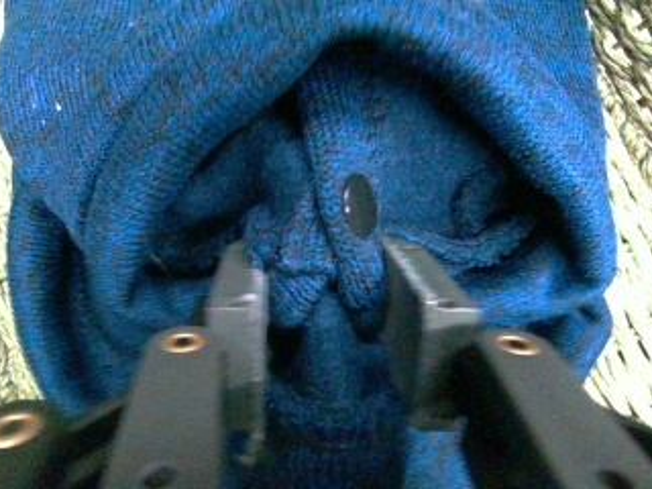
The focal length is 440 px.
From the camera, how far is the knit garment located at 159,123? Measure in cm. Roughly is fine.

approximately 8 centimetres

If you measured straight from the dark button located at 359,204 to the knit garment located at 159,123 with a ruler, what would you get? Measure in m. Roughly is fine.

approximately 0.04 metres

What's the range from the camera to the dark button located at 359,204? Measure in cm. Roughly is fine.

approximately 9 centimetres

